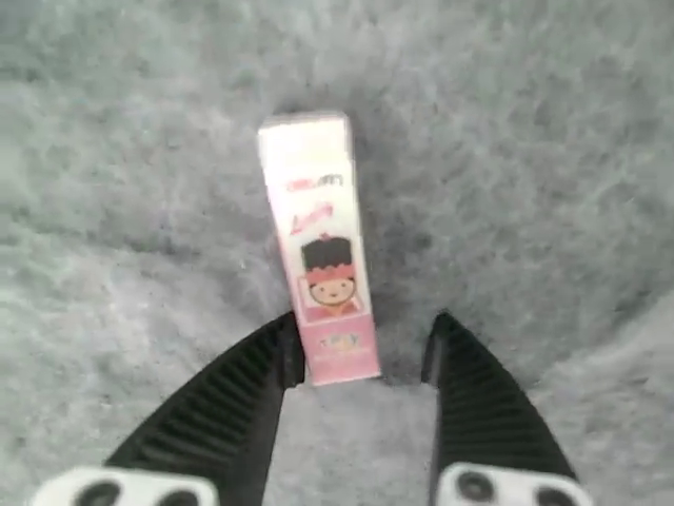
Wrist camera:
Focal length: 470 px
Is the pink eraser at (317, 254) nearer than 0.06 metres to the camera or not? No
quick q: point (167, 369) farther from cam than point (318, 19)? Yes
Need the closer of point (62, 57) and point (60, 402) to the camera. Point (62, 57)
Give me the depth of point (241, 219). 0.108 metres
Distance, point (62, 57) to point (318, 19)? 0.051 metres
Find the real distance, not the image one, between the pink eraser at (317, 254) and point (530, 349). 0.062 metres
